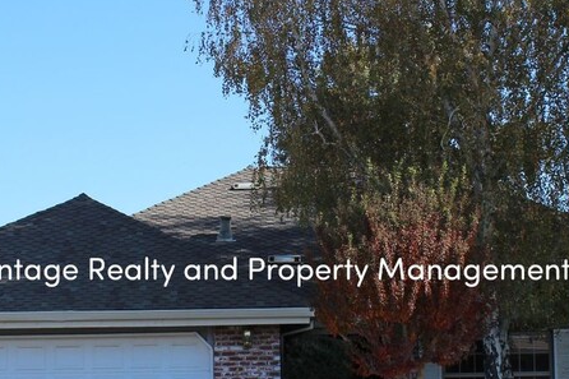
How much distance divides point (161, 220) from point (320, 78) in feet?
28.5

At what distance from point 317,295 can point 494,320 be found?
17.6 feet

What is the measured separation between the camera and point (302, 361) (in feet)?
62.2

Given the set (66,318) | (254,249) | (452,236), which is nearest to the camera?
(452,236)

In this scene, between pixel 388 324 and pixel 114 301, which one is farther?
pixel 114 301

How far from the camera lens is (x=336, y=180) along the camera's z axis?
17847 mm

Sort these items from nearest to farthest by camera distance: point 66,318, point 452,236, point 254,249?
1. point 452,236
2. point 66,318
3. point 254,249

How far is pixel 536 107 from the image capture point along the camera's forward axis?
17617 mm

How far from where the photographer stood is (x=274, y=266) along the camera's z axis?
20.4 m

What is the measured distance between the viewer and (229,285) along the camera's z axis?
717 inches

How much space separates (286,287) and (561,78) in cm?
591

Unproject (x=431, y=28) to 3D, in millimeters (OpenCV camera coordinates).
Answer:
(2250, -2444, 17702)

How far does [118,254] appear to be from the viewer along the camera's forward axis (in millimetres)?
19144

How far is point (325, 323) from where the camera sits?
1277 centimetres

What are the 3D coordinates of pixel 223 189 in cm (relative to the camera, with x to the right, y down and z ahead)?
(-147, 1, 2784)

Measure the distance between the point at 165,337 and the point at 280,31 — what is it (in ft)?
16.8

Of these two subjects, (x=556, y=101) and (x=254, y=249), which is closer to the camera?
(x=556, y=101)

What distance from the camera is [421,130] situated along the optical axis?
17399 mm

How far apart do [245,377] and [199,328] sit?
1.04m

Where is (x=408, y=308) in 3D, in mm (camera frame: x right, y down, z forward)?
(1306, 1247, 11949)

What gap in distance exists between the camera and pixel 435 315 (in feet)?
39.8

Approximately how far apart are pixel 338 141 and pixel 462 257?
6.06 metres

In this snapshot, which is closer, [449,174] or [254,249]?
[449,174]
